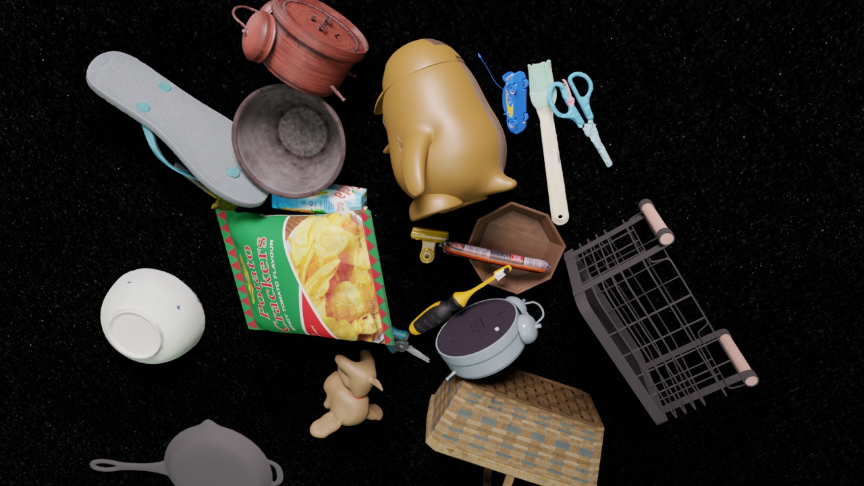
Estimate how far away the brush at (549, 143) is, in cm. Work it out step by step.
Opposite edges: (538, 63), (557, 225)
Actual span across the view ≈ 21.0 cm
Span in pixels = √((557 − 538)² + (225 − 63)²) = 163 px
Focal length ≈ 620 px
Distance = focal length × actual span ÷ span in pixels = 620 × 21.0 ÷ 163 = 79.9 cm
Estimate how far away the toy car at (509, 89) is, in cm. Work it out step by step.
Opposite edges: (480, 54), (514, 134)
Actual span across the view ≈ 10.7 cm
Span in pixels = √((514 − 480)² + (134 − 54)²) = 87 px
Distance = focal length × actual span ÷ span in pixels = 620 × 10.7 ÷ 87 = 76.3 cm
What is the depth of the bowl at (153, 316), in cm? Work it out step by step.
Opposite edges: (100, 316), (205, 316)
Actual span across the view ≈ 15.8 cm
Span in pixels = 205 − 100 = 105 px
Distance = focal length × actual span ÷ span in pixels = 620 × 15.8 ÷ 105 = 93.3 cm
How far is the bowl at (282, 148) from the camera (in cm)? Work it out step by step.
Opposite edges: (284, 84), (284, 197)
Actual span across the view ≈ 14.6 cm
Span in pixels = 197 − 84 = 113 px
Distance = focal length × actual span ÷ span in pixels = 620 × 14.6 ÷ 113 = 80.1 cm
